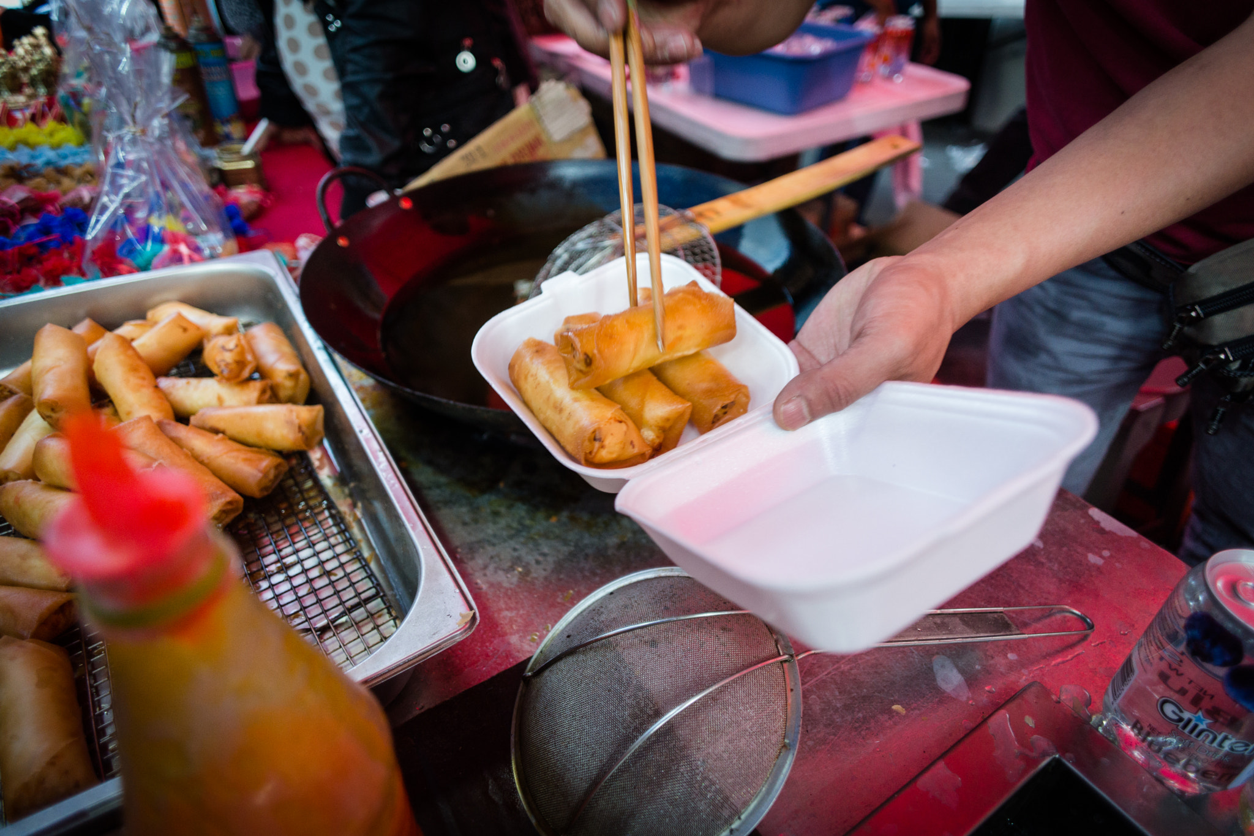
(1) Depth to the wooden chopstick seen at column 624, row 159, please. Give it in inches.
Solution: 16.3
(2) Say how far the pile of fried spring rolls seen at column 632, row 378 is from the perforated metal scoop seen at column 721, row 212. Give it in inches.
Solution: 10.0
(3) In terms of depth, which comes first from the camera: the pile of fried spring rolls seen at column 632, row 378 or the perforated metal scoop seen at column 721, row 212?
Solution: pile of fried spring rolls
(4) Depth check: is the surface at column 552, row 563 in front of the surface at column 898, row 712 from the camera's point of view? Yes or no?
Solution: no
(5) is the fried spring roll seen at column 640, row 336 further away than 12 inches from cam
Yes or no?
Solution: yes
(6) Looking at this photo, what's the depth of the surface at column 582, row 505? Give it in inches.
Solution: 20.2
